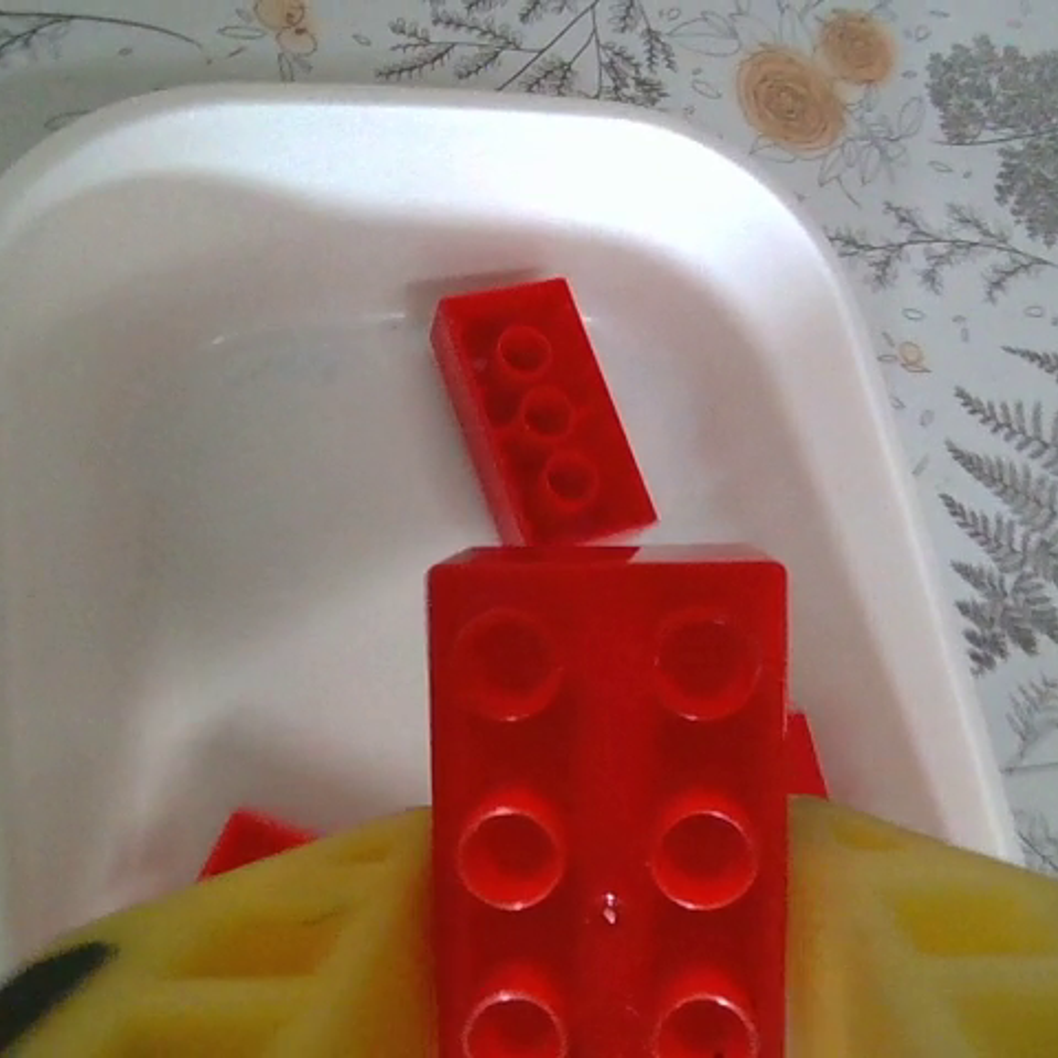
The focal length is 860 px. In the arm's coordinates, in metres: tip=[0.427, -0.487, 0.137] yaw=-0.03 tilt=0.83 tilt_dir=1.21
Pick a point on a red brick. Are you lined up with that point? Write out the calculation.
Red brick: pixel (607, 794)
Going straight down, the gripper lands at: (614, 844)
Error right in the image ≈ -0.008 m
Error up in the image ≈ 0.005 m
Image right, in the arm's axes = (cos(yaw), sin(yaw)) = (cos(-0.03), sin(-0.03)) = (1.000, -0.030)
Image up, in the arm's axes = (-sin(yaw), cos(yaw)) = (0.030, 1.000)
Move = error right × image right + error up × image up = -0.008 × (1.000, -0.030) + 0.005 × (0.030, 1.000) = (-0.008, 0.005) m
Goal = tip + move = (0.427, -0.487) + (-0.008, 0.005) = (0.419, -0.482) m
Distance to move = √((-0.008)² + 0.005²) = 0.009 m
Lined up (within 0.02 m)? 0.009 < 0.02, so yes
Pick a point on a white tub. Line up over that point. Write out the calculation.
White tub: pixel (82, 331)
Going straight down, the gripper lands at: (614, 844)
Error right in the image ≈ -0.078 m
Error up in the image ≈ 0.087 m
Image right, in the arm's axes = (cos(yaw), sin(yaw)) = (cos(-0.03), sin(-0.03)) = (1.000, -0.030)
Image up, in the arm's axes = (-sin(yaw), cos(yaw)) = (0.030, 1.000)
Move = error right × image right + error up × image up = -0.078 × (1.000, -0.030) + 0.087 × (0.030, 1.000) = (-0.075, 0.089) m
Goal = tip + move = (0.427, -0.487) + (-0.075, 0.089) = (0.352, -0.398) m
Distance to move = √((-0.075)² + 0.089²) = 0.116 m
Lined up before the move (within 0.02 m)? 0.116 ≥ 0.02, so no
